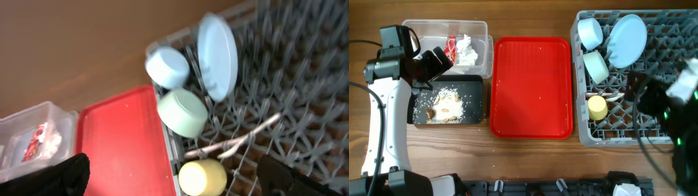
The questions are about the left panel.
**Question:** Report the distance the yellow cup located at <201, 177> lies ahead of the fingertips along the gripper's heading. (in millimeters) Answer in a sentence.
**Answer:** In the gripper's forward direction, the gap from the tips to the yellow cup located at <201, 177> measures 151 mm.

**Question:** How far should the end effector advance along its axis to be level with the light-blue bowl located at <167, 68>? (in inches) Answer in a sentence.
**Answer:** Looking down the gripper's axis, the fingertips are behind the light-blue bowl located at <167, 68> by 13.8 in.

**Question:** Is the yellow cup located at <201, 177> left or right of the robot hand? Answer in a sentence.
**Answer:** To grasp the yellow cup located at <201, 177>, the jaws have to slide right.

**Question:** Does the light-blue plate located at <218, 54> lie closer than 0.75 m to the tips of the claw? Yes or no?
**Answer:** Yes.

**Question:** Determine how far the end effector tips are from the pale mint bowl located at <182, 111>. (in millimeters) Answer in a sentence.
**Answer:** From the fingertips, the distance to the pale mint bowl located at <182, 111> comes to 262 mm.

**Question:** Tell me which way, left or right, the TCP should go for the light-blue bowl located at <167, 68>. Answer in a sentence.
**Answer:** With respect to the fingers, the light-blue bowl located at <167, 68> is located on the left.

